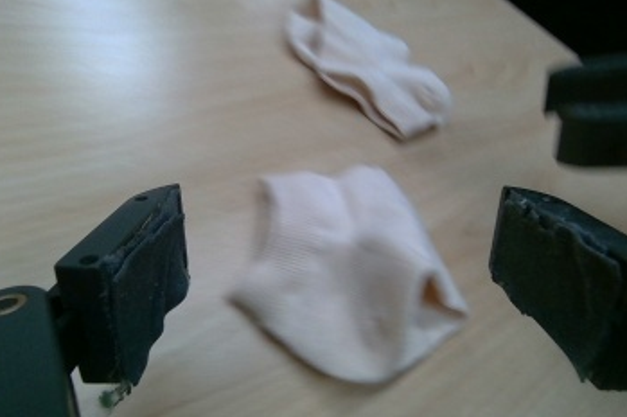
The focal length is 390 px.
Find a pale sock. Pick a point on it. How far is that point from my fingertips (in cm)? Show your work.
Where the fingertips would meet: at (335, 223), depth ≈ 11.2 cm
Pale sock: at (345, 288), depth ≈ 16.2 cm
Forward = object depth - fingertip depth = 16.2 - 11.2 = 5.0 cm
Right of the fingertips ≈ 0.9 cm
Down from the fingertips ≈ 3.0 cm
Straight-line distance = sqrt(forward^2 + right^2 + down^2) = sqrt(5.0^2 + 0.9^2 + 3.0^2) = 5.9 cm
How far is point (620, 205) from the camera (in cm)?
28.2
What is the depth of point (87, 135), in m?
0.17
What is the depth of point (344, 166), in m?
0.21
